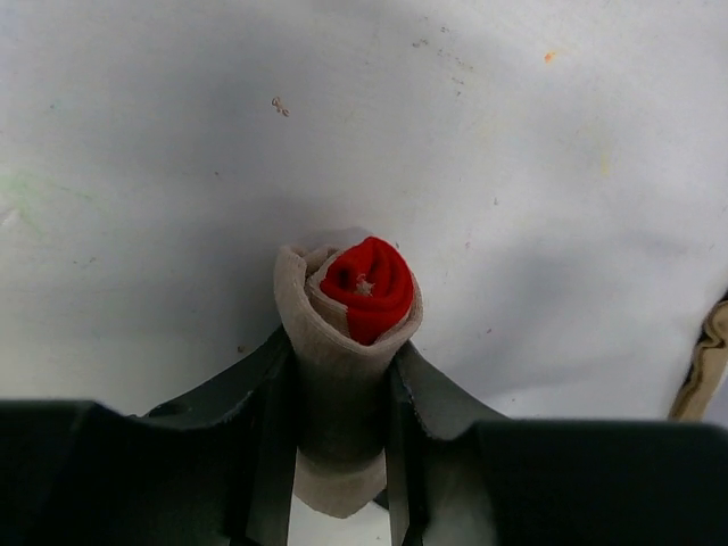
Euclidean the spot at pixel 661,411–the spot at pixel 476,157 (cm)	41
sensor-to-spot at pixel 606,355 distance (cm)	30
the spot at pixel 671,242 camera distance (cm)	29
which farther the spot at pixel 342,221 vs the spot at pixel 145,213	spot at pixel 342,221
